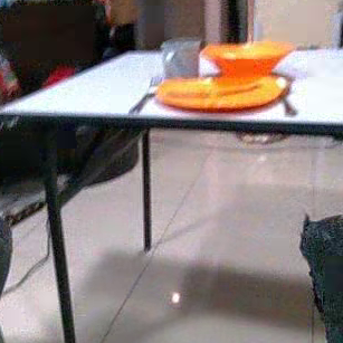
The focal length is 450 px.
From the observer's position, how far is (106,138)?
3.174 feet

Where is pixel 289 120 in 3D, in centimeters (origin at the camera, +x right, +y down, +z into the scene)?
(16.8, -7.3, 67.6)

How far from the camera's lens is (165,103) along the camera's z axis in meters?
0.788

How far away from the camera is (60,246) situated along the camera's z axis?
940 millimetres

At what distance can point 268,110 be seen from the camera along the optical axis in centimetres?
72.2

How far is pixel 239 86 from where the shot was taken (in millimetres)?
813

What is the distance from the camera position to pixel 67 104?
2.753ft

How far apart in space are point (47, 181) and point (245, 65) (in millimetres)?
439

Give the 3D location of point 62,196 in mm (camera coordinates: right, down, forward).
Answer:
(-228, 52, 930)

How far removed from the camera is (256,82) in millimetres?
826

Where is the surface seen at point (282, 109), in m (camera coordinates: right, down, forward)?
(0.169, -0.095, 0.721)

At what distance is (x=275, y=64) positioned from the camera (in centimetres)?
87.4

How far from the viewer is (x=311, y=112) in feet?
2.290

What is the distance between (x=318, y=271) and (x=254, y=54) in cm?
82.8
